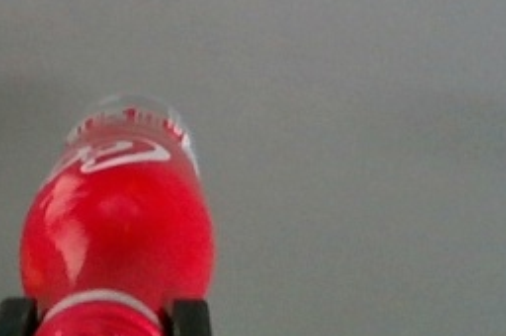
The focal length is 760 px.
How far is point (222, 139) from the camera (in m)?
0.646
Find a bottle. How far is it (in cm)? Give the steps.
Position in the image: (117, 228)
Edges: (24, 290), (206, 290)
Size in pixels = 206 - 24 = 182 px
Actual size: about 4.2 cm
Depth = focal length * actual size / size in pixels = 760 * 4.2 / 182 = 17.5 cm
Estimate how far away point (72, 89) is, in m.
0.628
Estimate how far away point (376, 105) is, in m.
0.639
